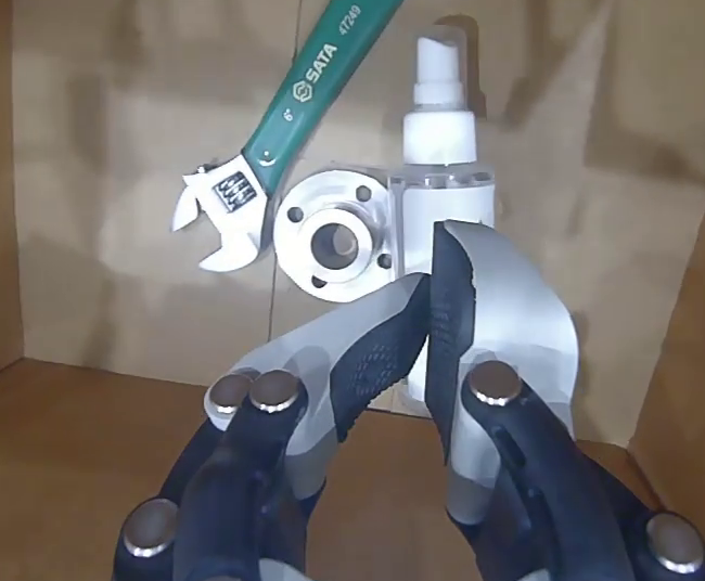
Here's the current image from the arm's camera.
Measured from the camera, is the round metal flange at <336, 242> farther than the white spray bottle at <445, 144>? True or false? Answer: True.
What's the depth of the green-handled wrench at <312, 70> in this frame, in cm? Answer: 20.1 cm.
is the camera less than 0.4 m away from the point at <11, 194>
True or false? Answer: True.
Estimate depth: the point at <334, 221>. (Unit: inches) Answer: 8.2 in.
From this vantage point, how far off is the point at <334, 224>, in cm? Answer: 21.9 cm.
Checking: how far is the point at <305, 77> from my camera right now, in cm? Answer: 20.2 cm.
